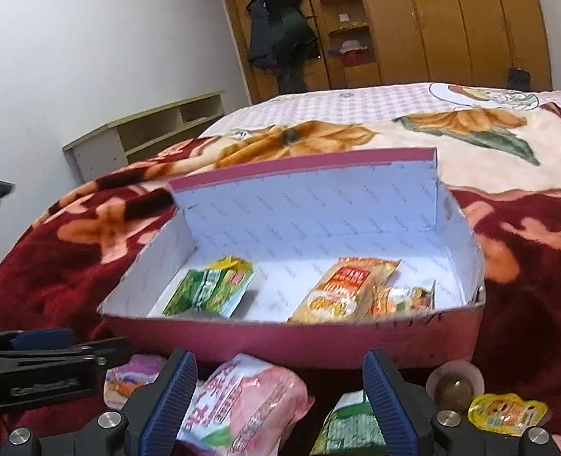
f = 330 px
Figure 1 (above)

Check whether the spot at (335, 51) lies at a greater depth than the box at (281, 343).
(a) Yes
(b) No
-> (a)
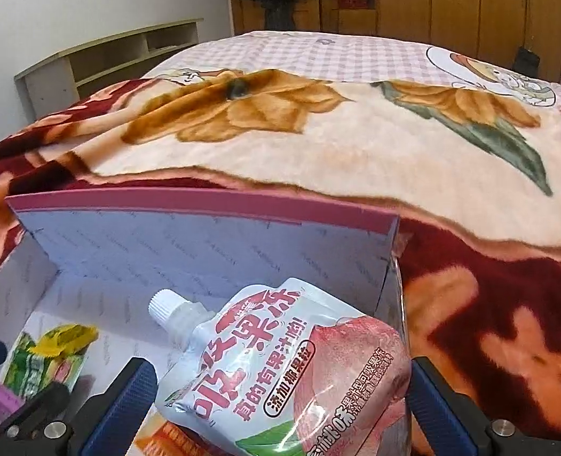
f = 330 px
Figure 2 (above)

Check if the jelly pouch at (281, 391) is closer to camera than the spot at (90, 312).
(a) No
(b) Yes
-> (b)
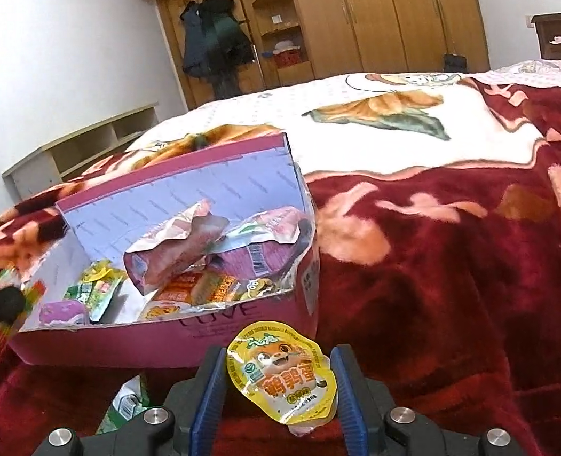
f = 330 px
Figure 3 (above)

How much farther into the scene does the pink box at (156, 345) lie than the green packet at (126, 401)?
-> 2.4 centimeters
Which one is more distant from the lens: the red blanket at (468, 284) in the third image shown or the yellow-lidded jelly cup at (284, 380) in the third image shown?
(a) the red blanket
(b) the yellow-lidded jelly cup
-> (a)
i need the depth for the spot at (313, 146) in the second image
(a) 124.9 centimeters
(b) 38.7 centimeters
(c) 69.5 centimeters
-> (b)
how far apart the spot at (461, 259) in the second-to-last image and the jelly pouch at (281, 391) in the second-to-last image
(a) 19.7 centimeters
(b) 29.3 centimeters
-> (a)
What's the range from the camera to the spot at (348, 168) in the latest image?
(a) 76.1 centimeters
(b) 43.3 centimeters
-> (b)
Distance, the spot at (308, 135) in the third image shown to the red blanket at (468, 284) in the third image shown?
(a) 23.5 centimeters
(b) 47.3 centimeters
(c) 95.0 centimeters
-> (b)
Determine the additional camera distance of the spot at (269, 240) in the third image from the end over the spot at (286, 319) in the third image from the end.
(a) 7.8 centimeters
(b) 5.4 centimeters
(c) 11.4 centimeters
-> (c)
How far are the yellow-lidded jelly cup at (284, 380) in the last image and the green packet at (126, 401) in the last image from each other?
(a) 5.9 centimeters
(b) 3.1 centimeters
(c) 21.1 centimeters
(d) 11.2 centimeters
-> (d)
